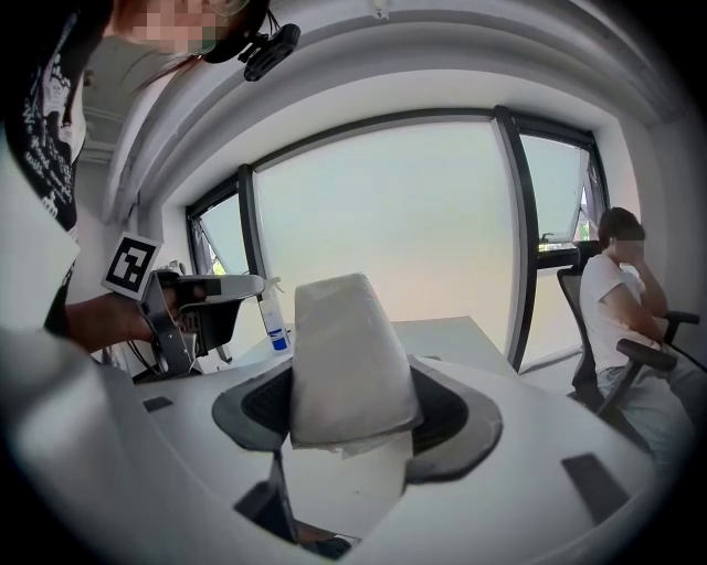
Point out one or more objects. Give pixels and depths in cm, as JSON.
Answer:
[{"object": "tissues", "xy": [345, 354], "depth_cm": 8.1}]

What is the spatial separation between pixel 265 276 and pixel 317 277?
412 millimetres

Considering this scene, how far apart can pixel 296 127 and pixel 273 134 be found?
0.446ft

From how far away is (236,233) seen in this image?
1.182 m

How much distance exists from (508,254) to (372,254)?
0.770m

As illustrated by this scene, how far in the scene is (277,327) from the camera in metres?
0.488

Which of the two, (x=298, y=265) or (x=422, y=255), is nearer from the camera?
(x=422, y=255)

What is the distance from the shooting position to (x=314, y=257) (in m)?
1.019

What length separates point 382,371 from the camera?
0.239ft

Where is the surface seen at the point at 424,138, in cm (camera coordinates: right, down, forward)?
(38.6, -76.9, 71.7)

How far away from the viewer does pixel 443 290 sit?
858mm

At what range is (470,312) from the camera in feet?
2.749

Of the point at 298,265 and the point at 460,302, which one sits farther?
the point at 298,265

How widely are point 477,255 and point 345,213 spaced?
0.767 m

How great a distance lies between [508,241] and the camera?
70.9 centimetres

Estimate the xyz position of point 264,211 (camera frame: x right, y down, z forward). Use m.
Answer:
(-0.630, -0.473, 1.049)

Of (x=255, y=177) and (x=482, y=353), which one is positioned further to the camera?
(x=255, y=177)

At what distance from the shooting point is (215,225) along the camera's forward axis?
48.87 inches
